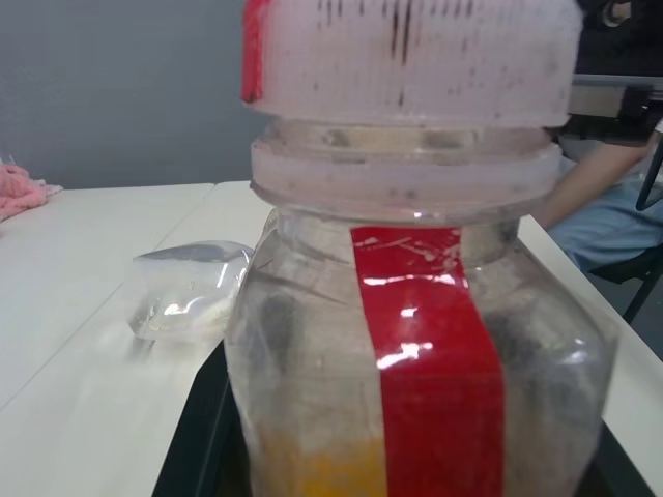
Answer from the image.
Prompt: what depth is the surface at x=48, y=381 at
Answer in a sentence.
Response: Its depth is about 271 mm.

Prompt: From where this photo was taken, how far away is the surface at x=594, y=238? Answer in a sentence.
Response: It's roughly 929 mm from the lens.

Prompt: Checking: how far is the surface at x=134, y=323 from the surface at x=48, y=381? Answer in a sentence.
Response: It comes to 66 mm.

